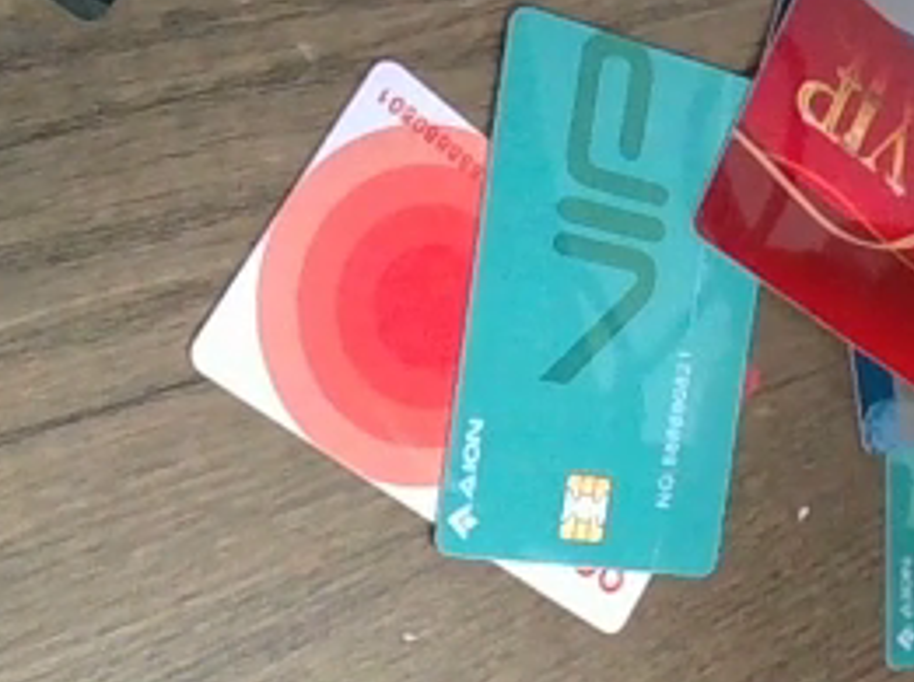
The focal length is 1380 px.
Prompt: how long is the teal card at <607, 327>
Options: 8.6 cm | 16.8 cm
Response: 8.6 cm

Prompt: I want to know how far the red VIP card at <873, 190> is from the camera.
Options: 14.4 cm | 25.1 cm | 8.3 cm
Response: 25.1 cm

Prompt: How far is the teal card at <607, 327> from where the picture was taken?
Options: 22.5 cm | 35.3 cm | 86.7 cm | 55.3 cm
Response: 22.5 cm

